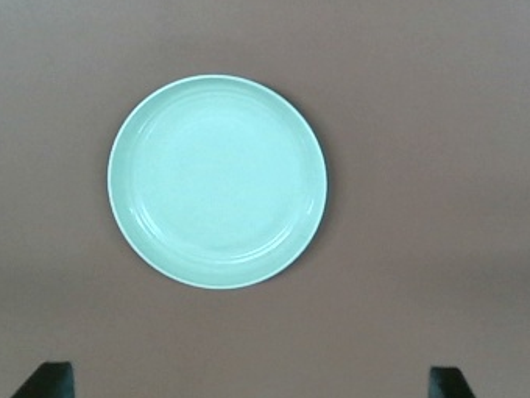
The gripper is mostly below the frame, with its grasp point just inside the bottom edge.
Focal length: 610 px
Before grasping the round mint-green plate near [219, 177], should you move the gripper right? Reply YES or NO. NO
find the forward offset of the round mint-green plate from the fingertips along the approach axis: 40.0 centimetres
